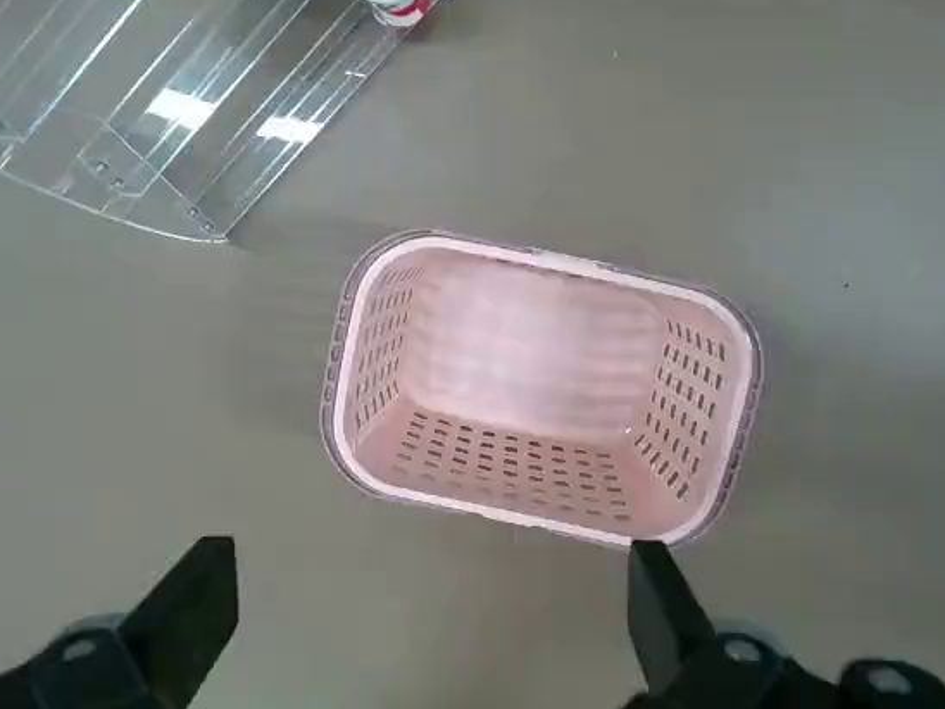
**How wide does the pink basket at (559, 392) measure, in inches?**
8

